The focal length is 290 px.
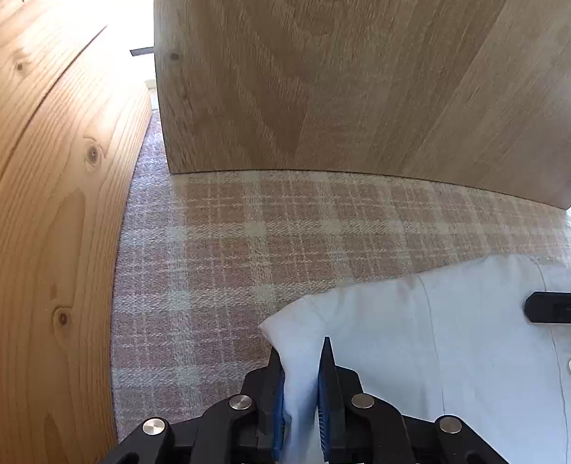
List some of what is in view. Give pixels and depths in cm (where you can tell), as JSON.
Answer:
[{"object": "pale oak-veneer panel", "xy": [377, 64], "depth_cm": 14.8}, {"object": "knotty pine board", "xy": [29, 217]}, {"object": "white buttoned cotton shirt", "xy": [483, 342], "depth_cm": 15.5}, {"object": "pink-and-cream checked woven cloth", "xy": [261, 244], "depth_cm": 19.1}]

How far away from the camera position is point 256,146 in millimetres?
196

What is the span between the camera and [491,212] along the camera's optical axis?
26.3cm

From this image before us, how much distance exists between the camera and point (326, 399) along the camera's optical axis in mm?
77

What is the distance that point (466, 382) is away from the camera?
0.14m

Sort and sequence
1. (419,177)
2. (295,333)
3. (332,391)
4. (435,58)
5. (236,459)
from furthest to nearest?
1. (419,177)
2. (435,58)
3. (295,333)
4. (332,391)
5. (236,459)

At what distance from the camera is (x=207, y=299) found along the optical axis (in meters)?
0.17

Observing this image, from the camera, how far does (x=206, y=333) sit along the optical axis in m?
0.15

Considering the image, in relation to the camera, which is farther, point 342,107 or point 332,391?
point 342,107

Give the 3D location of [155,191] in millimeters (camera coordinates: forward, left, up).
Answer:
(196, 97, 32)

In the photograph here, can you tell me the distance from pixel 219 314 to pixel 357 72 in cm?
17.1

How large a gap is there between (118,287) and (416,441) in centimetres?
17.5

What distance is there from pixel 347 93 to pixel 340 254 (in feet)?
0.36

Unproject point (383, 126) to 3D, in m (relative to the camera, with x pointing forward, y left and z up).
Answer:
(0.191, -0.070, 0.080)

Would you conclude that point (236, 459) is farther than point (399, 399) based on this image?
No

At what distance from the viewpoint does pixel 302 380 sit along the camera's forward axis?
96 mm

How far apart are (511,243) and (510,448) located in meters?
0.22

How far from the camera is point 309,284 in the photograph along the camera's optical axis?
18.3 centimetres
